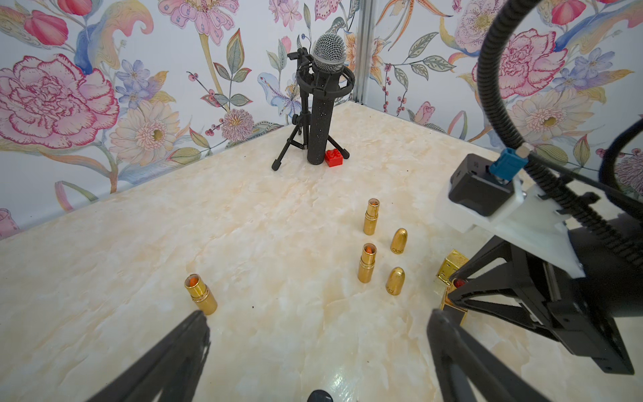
> I want to know how far pixel (x=122, y=80) is from the camera. In centimetres, please.
40.9 centimeters
> Roughly how much farther back than pixel (x=357, y=323) is pixel (x=457, y=116), in centimetres?
37.1 centimeters
> If you stretched a string from pixel (x=80, y=114) straight to pixel (x=388, y=171), how long would it be, in centimetres?
58.1 centimeters
> How far is it from pixel (x=457, y=116) over to pixel (x=122, y=80), in centimetres?
78.5 centimeters
> How far off is pixel (x=357, y=323) from pixel (x=370, y=344), in centimetres?
2.4 centimeters
> Give the depth of pixel (x=80, y=114) relative to the camera. In centimetres, please.
39.2 centimeters
> Is pixel (x=388, y=171) nearer the camera than pixel (x=370, y=344), or is it the reverse?
pixel (x=370, y=344)
